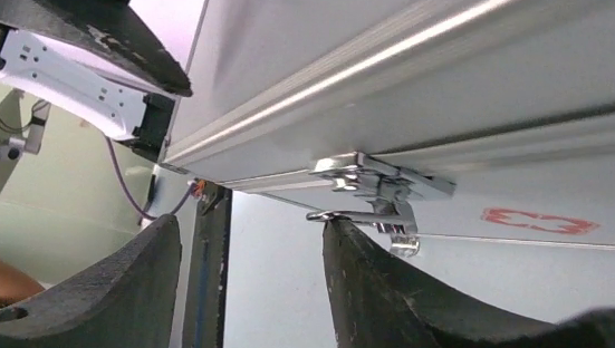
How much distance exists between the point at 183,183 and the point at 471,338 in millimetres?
862

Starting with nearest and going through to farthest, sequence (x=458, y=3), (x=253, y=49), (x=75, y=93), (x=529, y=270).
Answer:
(x=458, y=3) → (x=253, y=49) → (x=529, y=270) → (x=75, y=93)

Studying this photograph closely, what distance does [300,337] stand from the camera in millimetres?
386

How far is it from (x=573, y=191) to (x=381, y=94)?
0.188ft

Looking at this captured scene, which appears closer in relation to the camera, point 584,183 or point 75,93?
point 584,183

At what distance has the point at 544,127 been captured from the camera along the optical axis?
88 mm

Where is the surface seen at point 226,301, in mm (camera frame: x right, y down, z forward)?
(-94, 145, 542)

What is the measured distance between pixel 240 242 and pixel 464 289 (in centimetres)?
33.8

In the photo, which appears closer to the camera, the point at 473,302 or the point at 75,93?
the point at 473,302

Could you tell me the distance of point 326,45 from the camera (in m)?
0.101

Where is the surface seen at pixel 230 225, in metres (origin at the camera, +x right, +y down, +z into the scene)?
(-0.098, 0.065, 0.600)

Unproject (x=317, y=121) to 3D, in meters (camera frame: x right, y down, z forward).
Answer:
(0.002, -0.012, 0.111)

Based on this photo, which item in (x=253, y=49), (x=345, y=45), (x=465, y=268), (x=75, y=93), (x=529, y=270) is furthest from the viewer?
(x=75, y=93)

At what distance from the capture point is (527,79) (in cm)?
7.5

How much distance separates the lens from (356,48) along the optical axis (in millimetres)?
89

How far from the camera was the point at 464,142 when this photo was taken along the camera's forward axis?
10.2 cm

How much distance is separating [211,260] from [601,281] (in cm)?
48.6

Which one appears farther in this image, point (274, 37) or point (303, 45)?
point (274, 37)

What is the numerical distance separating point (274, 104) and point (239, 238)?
460 millimetres

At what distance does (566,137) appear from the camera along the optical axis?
90 mm

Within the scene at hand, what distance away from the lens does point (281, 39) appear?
0.127m

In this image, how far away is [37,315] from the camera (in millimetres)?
66
